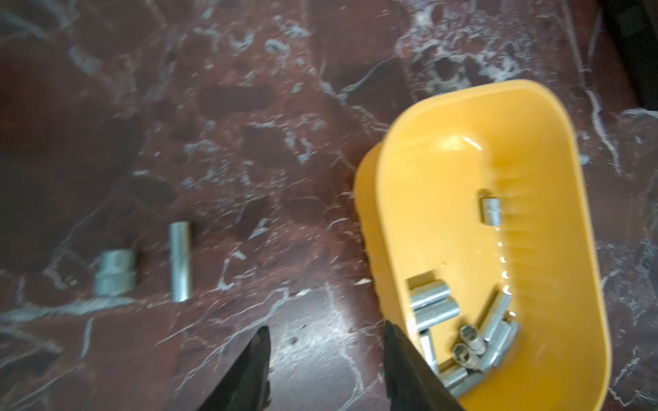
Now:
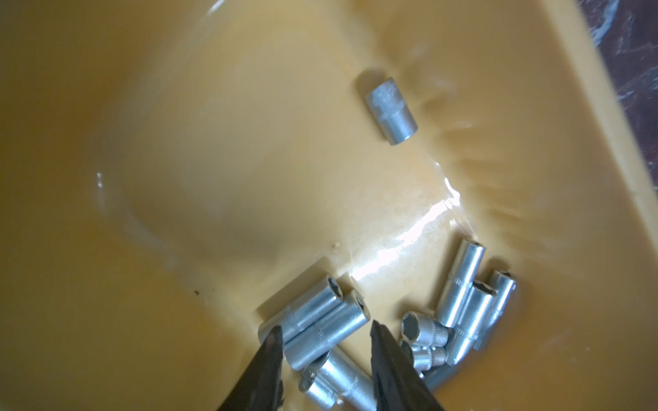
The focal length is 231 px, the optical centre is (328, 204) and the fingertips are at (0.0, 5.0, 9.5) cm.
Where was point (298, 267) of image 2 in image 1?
[426, 267]
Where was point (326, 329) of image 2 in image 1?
[437, 310]
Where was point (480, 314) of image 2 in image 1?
[503, 339]
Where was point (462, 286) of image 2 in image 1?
[497, 318]
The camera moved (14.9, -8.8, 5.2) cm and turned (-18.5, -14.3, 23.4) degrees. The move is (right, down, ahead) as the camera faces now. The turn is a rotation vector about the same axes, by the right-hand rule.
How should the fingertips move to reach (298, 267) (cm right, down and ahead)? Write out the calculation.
Match in image 1: (426, 267)
Lens distortion: small
With the camera's turn undone = (426, 267) rotated by (18.5, 14.3, -23.4) degrees = (506, 133)
Parallax in x = 506 - 298 = 208 px
Pixels from centre = 506 - 328 = 178 px
Depth = (focal length * move right - pixels from centre * move ahead) / parallax = (231 * 14.9 - 178 * 5.2) / 208 = (3441.9 - 925.6) / 208 = 2516.3 / 208 = 12.1 cm
Right of the camera: about -1.6 cm
Down from the camera: about 3.1 cm
Offset = (right, down, depth) - fingertips = (-1.6, 3.1, 12.1) - (0.0, 5.0, 9.5) = (-1.6, -1.9, 2.6) cm
Between the fingers? no
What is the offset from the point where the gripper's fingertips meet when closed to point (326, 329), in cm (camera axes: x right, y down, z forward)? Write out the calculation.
Match in image 1: (437, 310)
Lens distortion: small
With the camera's turn undone = (437, 310) rotated by (18.5, 14.3, -23.4) degrees = (531, 173)
Parallax in x = 531 - 326 = 205 px
Pixels from centre = 531 - 328 = 203 px
Depth = (focal length * move right - pixels from centre * move ahead) / parallax = (231 * 14.9 - 203 * 5.2) / 205 = (3441.9 - 1055.6) / 205 = 2386.3 / 205 = 11.6 cm
Right of the camera: about -0.1 cm
Down from the camera: about 5.9 cm
Offset = (right, down, depth) - fingertips = (-0.1, 5.9, 11.6) - (0.0, 5.0, 9.5) = (-0.1, 0.9, 2.1) cm
Between the fingers? maybe
